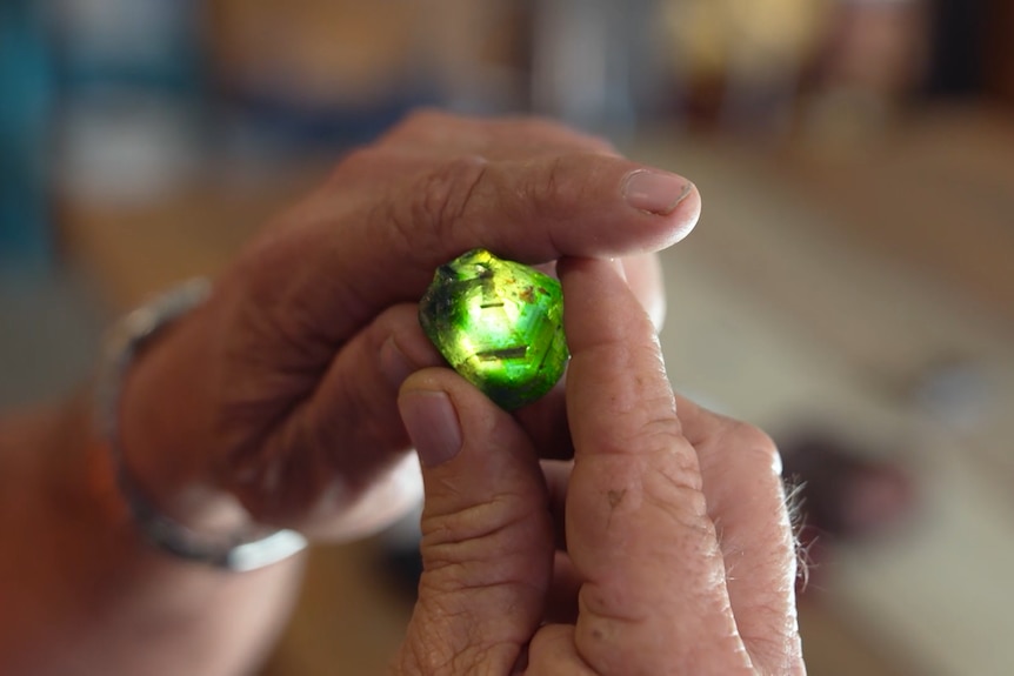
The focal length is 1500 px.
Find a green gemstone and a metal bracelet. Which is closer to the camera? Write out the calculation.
Green gemstone: pixel (498, 326), depth ≈ 20.9 cm
Metal bracelet: pixel (131, 490), depth ≈ 29.1 cm
Comparison: 20.9 < 29.1
Closer: green gemstone
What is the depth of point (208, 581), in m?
0.302
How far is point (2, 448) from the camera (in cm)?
33.5
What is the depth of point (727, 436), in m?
0.212
